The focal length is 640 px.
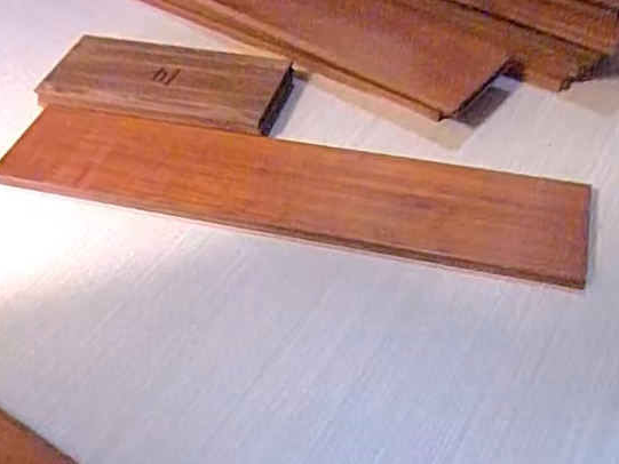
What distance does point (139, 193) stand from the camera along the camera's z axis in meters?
0.750

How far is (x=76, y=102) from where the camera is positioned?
0.851 m

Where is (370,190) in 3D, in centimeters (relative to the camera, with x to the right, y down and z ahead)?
(6.6, -4.5, 69.6)

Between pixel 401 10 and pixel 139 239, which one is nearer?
pixel 139 239

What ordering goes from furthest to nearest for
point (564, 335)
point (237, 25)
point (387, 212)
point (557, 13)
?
point (237, 25) → point (557, 13) → point (387, 212) → point (564, 335)

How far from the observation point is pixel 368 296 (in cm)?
61.7

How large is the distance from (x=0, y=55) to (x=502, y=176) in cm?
95.2

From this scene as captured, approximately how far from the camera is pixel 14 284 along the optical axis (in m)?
0.715

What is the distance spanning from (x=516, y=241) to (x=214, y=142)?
0.371 m

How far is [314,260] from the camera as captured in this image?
0.656 m

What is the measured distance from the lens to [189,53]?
0.862 metres

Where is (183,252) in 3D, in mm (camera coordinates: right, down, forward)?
(-132, 21, 684)

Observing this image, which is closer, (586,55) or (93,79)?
(586,55)

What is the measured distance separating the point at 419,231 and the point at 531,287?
0.125 meters

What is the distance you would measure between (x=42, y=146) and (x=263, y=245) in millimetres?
331

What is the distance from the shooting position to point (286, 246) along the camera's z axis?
673 mm

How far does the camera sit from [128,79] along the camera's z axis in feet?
2.806

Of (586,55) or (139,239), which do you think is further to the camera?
(586,55)

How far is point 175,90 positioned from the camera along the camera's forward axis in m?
0.832

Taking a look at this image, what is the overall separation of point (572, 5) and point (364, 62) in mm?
397

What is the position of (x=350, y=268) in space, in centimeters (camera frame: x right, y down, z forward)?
(4.2, 3.6, 64.6)

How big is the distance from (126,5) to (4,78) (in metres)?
0.266

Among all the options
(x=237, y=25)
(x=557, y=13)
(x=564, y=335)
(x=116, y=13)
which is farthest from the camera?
(x=116, y=13)
